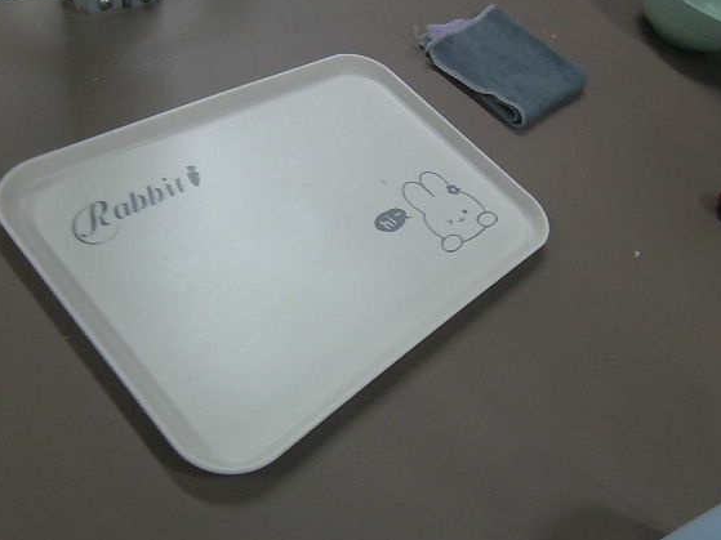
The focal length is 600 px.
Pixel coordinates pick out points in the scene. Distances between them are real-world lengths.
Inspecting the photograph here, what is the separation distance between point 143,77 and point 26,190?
12.8 cm

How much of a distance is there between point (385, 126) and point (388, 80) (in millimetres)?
50

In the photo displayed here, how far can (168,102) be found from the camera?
41.9 cm

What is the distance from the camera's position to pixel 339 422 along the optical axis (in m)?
0.318

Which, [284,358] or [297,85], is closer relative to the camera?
[284,358]

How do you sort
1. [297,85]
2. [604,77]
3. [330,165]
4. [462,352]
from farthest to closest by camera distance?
[604,77] → [297,85] → [330,165] → [462,352]

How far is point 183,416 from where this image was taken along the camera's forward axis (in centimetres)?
29.6

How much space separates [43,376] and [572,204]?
0.384 meters

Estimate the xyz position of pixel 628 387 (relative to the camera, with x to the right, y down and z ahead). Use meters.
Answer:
(0.173, 0.076, 0.383)

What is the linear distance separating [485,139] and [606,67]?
0.216 m

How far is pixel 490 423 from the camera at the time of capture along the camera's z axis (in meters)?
0.341

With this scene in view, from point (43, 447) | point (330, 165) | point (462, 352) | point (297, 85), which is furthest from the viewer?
point (297, 85)

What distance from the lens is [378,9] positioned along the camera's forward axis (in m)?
0.558

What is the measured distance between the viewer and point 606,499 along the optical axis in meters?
0.333

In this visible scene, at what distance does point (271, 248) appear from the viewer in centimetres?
37.0

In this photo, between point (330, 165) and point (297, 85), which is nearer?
point (330, 165)

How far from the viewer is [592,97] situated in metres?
0.572

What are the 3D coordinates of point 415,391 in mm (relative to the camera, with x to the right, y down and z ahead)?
(32, 69, 340)

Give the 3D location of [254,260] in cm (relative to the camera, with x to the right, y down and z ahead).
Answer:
(-6.4, -0.5, 36.1)

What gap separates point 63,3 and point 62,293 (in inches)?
10.07

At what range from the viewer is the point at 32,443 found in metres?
0.272

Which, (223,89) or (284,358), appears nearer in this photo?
(284,358)

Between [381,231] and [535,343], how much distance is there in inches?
4.89
